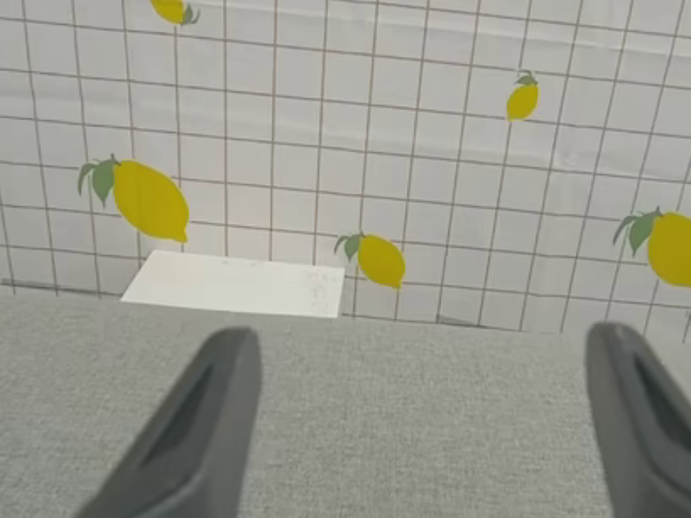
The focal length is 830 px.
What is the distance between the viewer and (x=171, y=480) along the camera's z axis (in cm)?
8.2

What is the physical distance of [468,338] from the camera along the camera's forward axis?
0.411m

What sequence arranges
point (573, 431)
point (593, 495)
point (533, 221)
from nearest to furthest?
point (593, 495) < point (573, 431) < point (533, 221)

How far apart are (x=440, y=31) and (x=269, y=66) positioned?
17.2 cm

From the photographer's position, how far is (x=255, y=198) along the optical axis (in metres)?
0.894

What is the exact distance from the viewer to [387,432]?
320 millimetres

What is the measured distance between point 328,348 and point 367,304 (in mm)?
551

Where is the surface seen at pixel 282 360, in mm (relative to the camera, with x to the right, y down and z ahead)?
(-28, 45, 372)

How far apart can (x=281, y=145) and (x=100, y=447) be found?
23.44 inches

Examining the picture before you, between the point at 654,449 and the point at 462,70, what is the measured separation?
0.775 m

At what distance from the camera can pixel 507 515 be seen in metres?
0.280

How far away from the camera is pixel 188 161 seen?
0.881 meters

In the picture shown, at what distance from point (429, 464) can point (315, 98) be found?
594 mm

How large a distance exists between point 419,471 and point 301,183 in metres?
0.611

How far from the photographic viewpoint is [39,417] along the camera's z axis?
0.322 meters

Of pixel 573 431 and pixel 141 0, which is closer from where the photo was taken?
pixel 573 431

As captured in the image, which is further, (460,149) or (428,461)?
(460,149)

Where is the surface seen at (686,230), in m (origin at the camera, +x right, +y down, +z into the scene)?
(0.371, -0.033, 0.882)

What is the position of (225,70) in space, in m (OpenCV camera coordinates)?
(-0.119, -0.189, 0.836)

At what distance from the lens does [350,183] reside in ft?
2.891

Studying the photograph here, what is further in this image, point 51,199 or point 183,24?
point 51,199

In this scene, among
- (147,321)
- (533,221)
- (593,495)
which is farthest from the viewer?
(533,221)

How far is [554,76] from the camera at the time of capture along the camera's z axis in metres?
0.820
